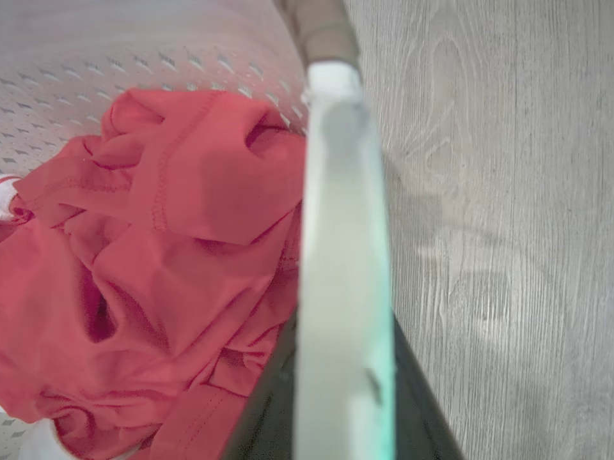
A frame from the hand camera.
From the spot at x=245, y=246, how far is the spot at x=552, y=253? Answer in cm. Just the number. 29.3
From the spot at x=247, y=213, how far is the spot at x=602, y=308? Answer in cm. Just the number. 33.6
From the spot at x=479, y=277, how far is the spot at x=612, y=94? Answer in cm. Just the number. 22.6
Which is at a greater distance from the camera, the spot at x=612, y=94 or the spot at x=247, y=213? spot at x=612, y=94
Give me the depth of the spot at x=245, y=246. Answer in cm. Just the number. 14.1
Tell me the distance between the camera and the spot at x=479, y=277. Answer in cm. Just the number. 28.9
How far away from the viewer does the spot at x=554, y=131 sit? Answer in cm. Just the number. 28.3
What's the distance from my viewpoint to the spot at x=602, y=308? Answer in cm. Just the number. 26.2
